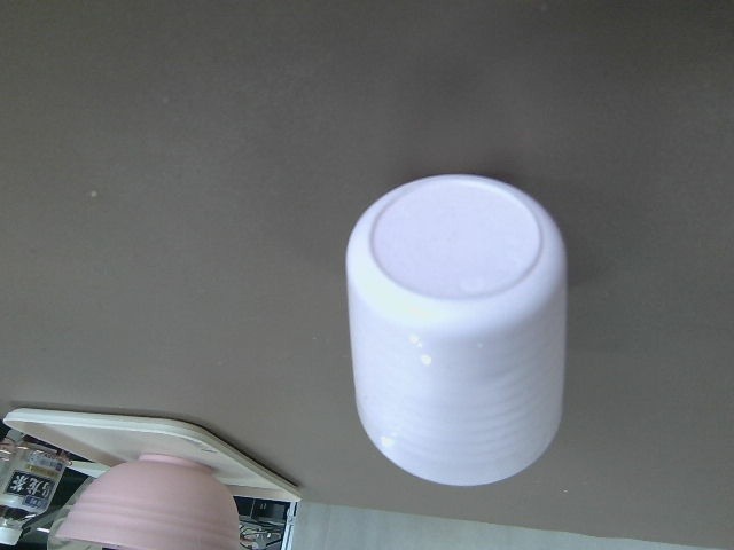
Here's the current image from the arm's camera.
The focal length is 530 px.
Guess how far the spot at (497, 62) is from the lens. (in meters)
Answer:
0.156
Along the viewing direction, how far away is the spot at (163, 298), in meters?
Answer:
0.326
Which one is closer to the lens, the spot at (392, 131) or the spot at (314, 296), in this image?
Answer:
spot at (392, 131)
How much farther into the scene does the spot at (34, 209) lie than the spot at (627, 80), in meters?
Answer:
0.118
distance from the spot at (34, 209) to the spot at (627, 80), in meters?
Answer:
0.273
Estimate depth: the spot at (588, 402). (in meters)
Answer:
0.339
